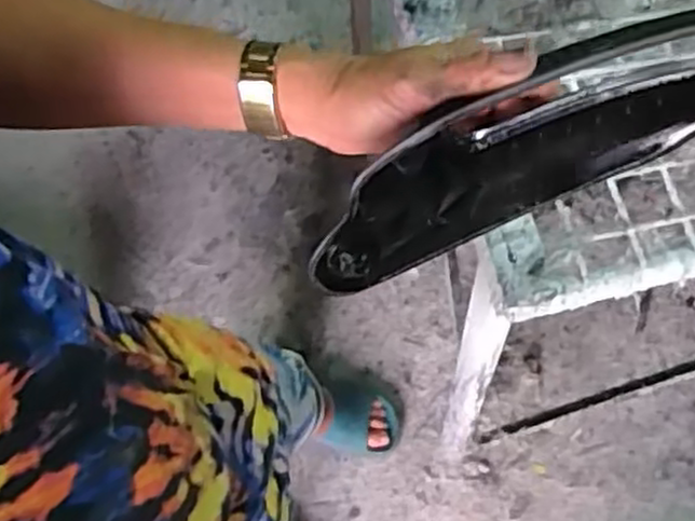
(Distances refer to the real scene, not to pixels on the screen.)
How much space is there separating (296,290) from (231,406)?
95.9 cm

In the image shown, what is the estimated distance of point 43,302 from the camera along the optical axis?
391 mm

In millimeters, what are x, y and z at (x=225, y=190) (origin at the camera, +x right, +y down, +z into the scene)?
(-248, -147, 1661)

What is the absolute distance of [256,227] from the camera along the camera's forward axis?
1648 millimetres

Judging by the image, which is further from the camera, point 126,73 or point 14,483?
point 126,73

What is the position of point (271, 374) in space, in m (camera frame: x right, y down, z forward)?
(-0.072, 0.112, 0.793)

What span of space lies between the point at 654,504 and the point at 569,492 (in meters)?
0.156

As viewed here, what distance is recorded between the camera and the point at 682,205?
0.702 meters

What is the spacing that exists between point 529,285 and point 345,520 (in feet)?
2.963

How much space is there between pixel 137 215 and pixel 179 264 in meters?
0.143

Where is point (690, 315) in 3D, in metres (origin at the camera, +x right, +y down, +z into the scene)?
(0.681, 0.109, 1.503)

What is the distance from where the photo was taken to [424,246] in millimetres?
408

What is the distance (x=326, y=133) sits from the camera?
41.0 cm

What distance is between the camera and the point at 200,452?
0.488 meters

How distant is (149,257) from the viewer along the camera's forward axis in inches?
64.05

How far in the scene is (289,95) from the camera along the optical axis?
0.400 m

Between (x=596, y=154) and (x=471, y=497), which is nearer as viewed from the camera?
(x=596, y=154)

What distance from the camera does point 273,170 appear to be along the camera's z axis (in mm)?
1659

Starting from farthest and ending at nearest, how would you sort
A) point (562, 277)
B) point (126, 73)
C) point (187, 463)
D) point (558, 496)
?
point (558, 496)
point (562, 277)
point (187, 463)
point (126, 73)

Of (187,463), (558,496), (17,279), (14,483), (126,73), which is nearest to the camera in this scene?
(14,483)

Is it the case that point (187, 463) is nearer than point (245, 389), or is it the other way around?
point (187, 463)

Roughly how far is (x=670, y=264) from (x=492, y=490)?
855mm

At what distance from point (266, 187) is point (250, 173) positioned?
4.2 cm
